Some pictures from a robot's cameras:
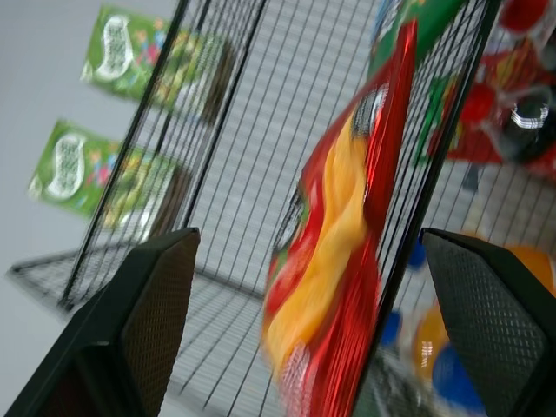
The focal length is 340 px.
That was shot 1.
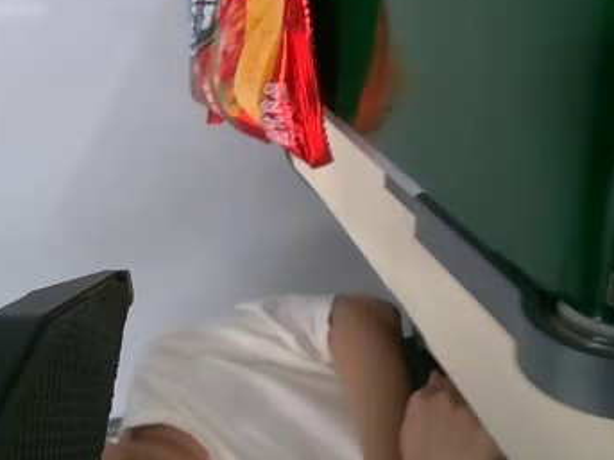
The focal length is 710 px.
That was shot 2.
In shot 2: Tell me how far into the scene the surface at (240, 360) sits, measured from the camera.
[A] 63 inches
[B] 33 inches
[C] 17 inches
B
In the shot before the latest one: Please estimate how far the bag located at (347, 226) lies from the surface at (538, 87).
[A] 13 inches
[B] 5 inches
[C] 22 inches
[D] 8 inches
D
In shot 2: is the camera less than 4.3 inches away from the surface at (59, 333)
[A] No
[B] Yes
B
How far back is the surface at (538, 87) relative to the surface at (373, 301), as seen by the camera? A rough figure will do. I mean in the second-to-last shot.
5 inches
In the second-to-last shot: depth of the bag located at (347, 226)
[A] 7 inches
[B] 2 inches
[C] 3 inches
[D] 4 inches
D
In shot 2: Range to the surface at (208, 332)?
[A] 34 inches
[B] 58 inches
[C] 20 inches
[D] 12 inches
A
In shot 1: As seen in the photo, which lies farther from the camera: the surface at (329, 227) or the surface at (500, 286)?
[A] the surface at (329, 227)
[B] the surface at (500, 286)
A
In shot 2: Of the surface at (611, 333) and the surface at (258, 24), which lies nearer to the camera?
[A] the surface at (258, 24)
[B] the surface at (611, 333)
B
